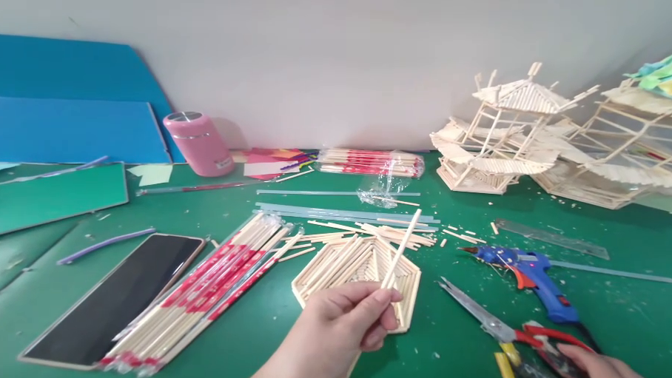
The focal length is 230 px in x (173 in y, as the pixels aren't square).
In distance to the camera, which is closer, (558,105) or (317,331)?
(317,331)

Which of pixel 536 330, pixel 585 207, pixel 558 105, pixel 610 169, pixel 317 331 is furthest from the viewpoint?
pixel 585 207

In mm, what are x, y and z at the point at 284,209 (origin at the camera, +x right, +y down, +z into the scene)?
(-83, 43, 397)

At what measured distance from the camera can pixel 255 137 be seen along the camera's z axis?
539 millimetres

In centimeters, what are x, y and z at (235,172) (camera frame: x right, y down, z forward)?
(-19.5, -4.4, 47.6)

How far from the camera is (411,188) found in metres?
0.448

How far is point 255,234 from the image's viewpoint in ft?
1.143

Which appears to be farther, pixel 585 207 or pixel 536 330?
pixel 585 207

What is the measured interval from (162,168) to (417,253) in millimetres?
514

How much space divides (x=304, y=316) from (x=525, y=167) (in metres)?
0.407

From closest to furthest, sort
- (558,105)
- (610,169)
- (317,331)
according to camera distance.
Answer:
1. (317,331)
2. (558,105)
3. (610,169)

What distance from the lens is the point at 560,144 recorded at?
15.40 inches

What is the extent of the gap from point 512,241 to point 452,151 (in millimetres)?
219

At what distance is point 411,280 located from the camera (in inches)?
11.63

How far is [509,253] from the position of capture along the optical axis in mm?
306

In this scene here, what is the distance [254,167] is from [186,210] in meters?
0.150

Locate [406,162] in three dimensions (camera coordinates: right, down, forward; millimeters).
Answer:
(151, -76, 481)

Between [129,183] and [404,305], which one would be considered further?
[129,183]

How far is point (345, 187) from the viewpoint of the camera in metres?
0.438

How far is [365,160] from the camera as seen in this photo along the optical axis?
0.485 m

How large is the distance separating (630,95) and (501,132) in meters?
0.181

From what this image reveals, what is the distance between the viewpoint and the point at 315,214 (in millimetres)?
393

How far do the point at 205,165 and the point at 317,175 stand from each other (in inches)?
7.80
